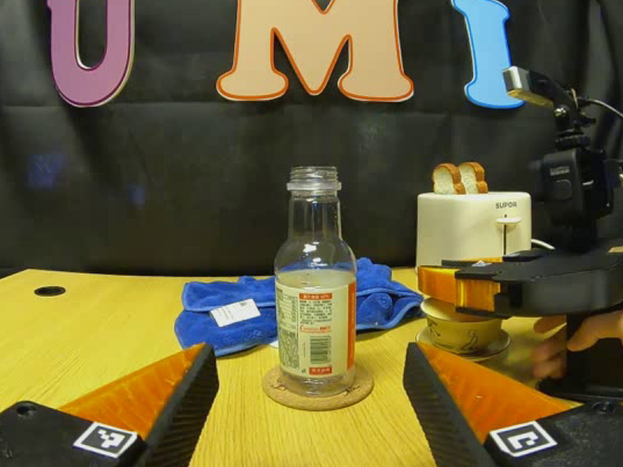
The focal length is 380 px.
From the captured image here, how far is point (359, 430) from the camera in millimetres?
238

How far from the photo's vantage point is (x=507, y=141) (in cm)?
66.1

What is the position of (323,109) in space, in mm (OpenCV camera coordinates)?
(20, -235, 588)

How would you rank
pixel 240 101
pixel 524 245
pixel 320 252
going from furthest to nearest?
pixel 240 101
pixel 524 245
pixel 320 252

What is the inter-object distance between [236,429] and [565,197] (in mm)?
307

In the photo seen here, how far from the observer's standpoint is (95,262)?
0.627 meters

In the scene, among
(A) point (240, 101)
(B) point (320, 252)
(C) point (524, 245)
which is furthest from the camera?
(A) point (240, 101)

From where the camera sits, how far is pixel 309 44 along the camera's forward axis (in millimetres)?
546

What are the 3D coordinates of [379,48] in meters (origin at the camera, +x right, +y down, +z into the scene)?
(0.124, -0.369, 0.572)

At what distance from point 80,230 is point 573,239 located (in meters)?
0.731

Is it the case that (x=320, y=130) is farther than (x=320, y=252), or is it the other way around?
(x=320, y=130)

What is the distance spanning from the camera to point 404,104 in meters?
0.615

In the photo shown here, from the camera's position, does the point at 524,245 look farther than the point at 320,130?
No

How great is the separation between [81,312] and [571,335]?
555 mm

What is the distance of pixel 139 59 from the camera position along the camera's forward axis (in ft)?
1.688

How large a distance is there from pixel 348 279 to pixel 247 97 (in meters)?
0.428

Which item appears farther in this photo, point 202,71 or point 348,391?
point 202,71

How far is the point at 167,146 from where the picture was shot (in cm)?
57.6

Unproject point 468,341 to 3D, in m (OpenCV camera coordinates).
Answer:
(0.144, 0.118, 0.313)

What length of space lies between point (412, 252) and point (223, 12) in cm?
60.3

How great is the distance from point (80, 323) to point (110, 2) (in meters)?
0.552

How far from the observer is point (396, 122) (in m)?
0.619

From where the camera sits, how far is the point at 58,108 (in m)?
0.527
